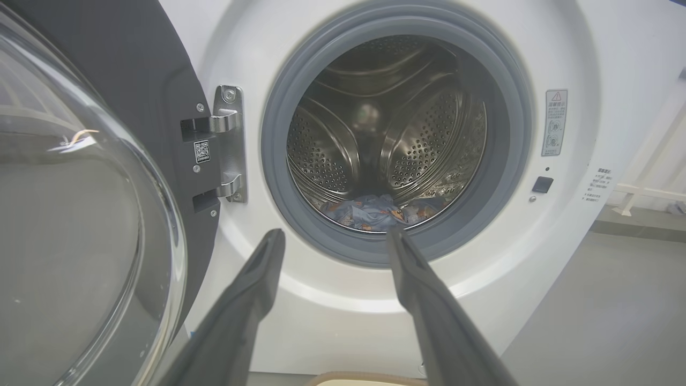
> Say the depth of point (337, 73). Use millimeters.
556 millimeters
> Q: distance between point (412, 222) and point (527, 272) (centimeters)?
17.8 centimeters
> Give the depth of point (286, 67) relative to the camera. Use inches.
10.3 inches
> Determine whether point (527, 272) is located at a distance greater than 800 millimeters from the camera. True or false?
False
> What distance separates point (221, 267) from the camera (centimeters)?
35.1 centimeters
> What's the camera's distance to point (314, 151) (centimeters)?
62.5 centimeters
